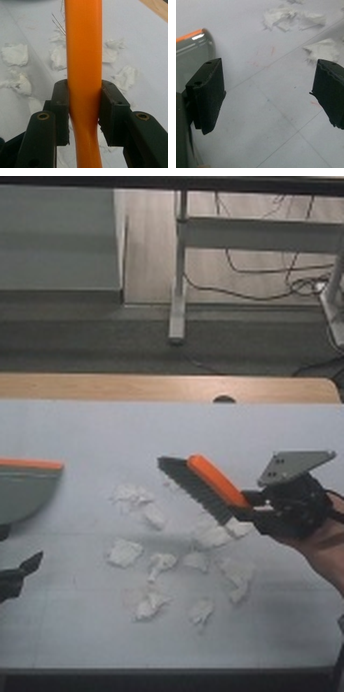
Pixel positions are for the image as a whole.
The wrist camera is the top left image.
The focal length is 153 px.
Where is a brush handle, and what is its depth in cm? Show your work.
Position in the image: (84, 59)
Opposite edges: (68, 84), (101, 84)
Span in pixels = 101 - 68 = 33 px
True span ≈ 2.0 cm
Depth = focal length × true span / span in pixels = 153 × 2.0 / 33 = 9.3 cm
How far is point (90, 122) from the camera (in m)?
0.10
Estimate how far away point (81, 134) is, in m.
0.10
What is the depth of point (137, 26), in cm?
33.1
